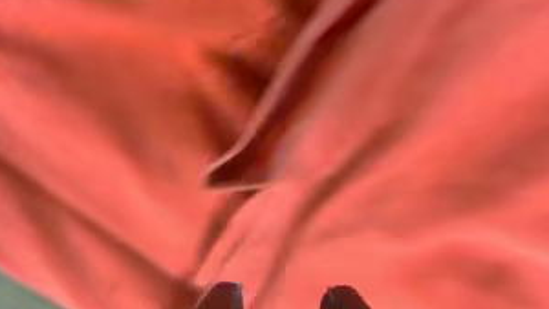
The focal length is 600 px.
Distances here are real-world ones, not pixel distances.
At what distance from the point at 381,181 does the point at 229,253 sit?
5.8 cm

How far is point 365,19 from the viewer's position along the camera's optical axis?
176mm

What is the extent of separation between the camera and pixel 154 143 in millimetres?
202

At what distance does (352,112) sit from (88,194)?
99 mm

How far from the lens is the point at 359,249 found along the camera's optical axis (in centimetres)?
19.7

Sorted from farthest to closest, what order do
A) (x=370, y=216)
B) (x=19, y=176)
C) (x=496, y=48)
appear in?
(x=19, y=176) > (x=370, y=216) > (x=496, y=48)

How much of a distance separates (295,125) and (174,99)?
0.042 metres

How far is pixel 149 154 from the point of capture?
0.669 feet

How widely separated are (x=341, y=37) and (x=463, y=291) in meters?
0.092

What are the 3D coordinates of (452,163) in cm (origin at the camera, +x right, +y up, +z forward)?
(5.5, -0.3, 18.3)

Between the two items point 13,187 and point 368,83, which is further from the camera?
point 13,187

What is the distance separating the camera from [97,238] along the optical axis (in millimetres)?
216

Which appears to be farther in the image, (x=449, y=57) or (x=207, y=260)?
(x=207, y=260)

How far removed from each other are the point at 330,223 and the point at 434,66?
2.38 inches

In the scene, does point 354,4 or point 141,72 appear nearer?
point 354,4

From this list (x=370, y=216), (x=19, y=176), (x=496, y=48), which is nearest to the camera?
(x=496, y=48)

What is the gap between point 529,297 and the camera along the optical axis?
7.60 inches

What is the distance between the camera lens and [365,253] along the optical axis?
0.197m

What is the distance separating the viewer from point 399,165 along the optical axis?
18.5 centimetres

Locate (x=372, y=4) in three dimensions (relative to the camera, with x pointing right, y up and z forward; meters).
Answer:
(0.029, 0.045, 0.174)

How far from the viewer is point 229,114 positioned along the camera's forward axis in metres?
0.196

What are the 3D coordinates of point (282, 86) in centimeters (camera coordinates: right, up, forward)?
(0.3, 2.2, 18.6)

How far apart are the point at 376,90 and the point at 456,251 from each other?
0.191 ft
